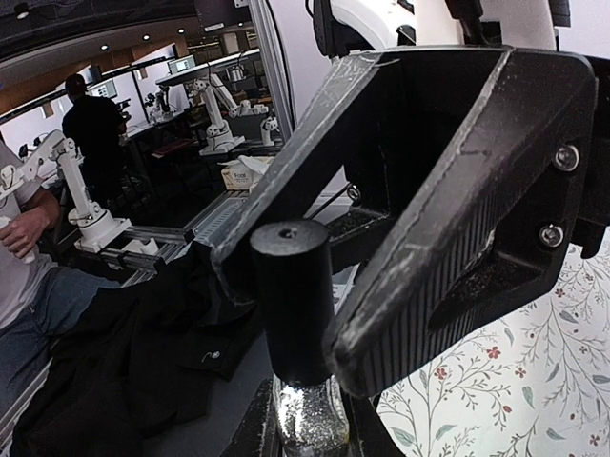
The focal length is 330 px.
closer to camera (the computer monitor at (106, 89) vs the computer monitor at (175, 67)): the computer monitor at (106, 89)
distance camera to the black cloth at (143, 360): 403 millimetres
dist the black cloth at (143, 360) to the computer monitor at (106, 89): 3460 millimetres
